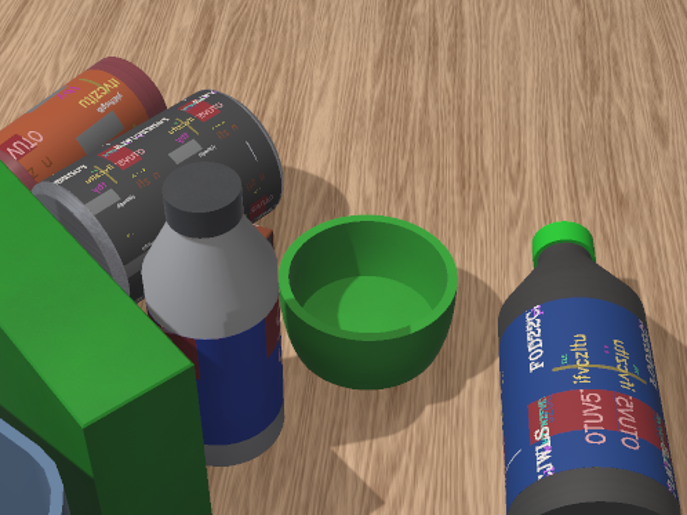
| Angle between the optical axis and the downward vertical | 46 deg |
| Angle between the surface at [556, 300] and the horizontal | 20 deg |
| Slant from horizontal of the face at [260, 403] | 90 deg |
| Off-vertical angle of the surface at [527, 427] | 38 deg |
